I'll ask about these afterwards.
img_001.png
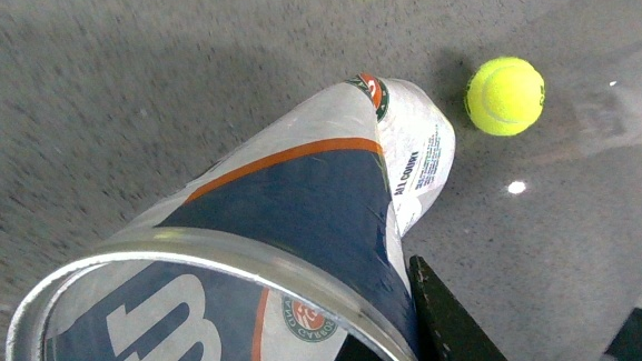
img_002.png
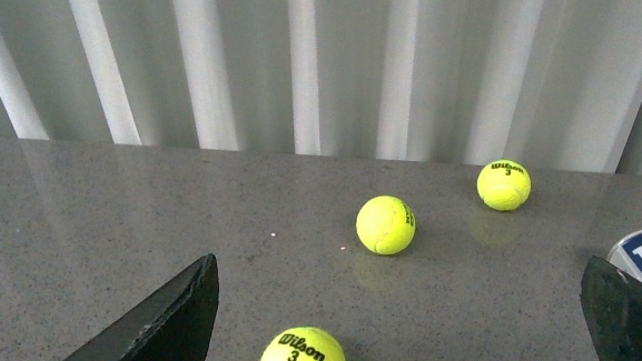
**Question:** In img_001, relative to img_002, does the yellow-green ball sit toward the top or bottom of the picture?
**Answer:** top

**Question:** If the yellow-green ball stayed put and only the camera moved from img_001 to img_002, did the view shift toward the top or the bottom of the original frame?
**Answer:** the top

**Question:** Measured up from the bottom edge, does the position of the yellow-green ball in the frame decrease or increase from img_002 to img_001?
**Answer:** increase

